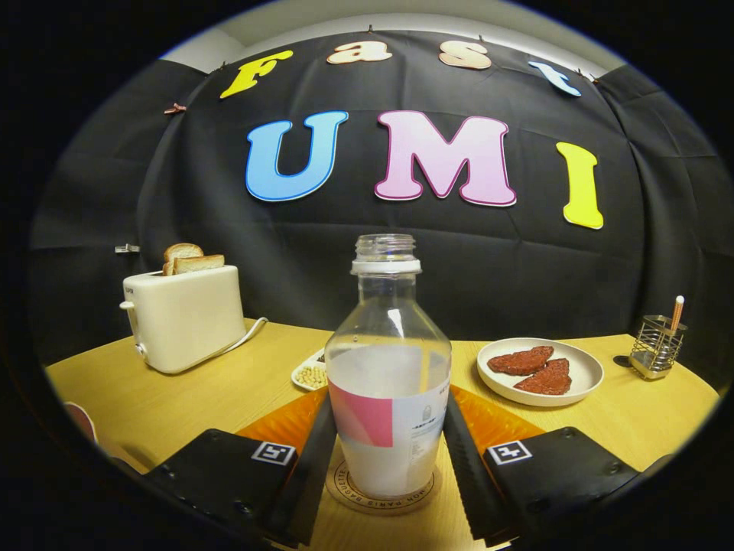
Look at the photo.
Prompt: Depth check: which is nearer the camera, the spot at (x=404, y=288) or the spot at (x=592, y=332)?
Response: The spot at (x=404, y=288) is closer.

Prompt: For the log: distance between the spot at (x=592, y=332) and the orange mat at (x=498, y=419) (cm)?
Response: It comes to 70.4 centimetres.

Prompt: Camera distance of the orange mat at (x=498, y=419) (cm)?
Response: Approximately 8.4 centimetres.

